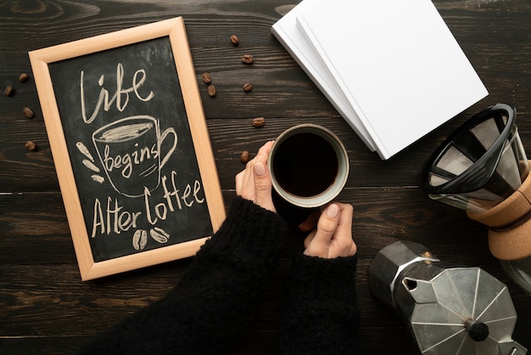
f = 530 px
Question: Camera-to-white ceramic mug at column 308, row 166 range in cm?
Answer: 58.4 cm

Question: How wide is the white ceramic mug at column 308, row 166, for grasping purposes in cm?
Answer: 9.1 cm

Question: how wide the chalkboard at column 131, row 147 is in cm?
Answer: 19.0 cm

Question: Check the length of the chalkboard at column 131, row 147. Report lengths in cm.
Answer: 28.4 cm

